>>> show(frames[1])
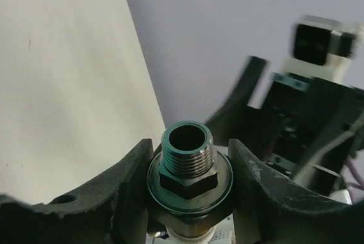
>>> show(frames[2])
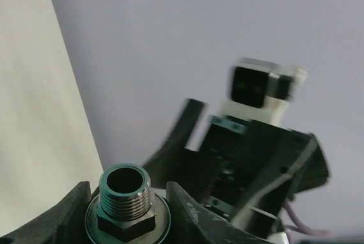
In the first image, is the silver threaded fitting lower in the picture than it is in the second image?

No

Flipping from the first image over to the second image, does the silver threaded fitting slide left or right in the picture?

Left

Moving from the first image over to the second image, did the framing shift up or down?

Up

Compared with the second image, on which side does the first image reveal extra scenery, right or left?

Left

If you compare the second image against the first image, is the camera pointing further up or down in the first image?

Down

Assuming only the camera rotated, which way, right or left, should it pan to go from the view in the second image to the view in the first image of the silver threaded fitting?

Left

